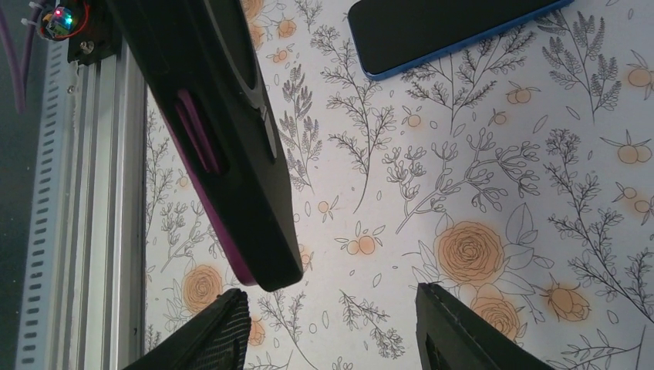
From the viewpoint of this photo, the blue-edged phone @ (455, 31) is 9.0in away.
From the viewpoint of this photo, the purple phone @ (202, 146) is 2.7in away.
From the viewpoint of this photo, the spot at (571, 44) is 8.2in away.
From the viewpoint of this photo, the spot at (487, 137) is 8.5in away.
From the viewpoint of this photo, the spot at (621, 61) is 7.8in away.
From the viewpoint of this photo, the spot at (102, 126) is 13.5in away.
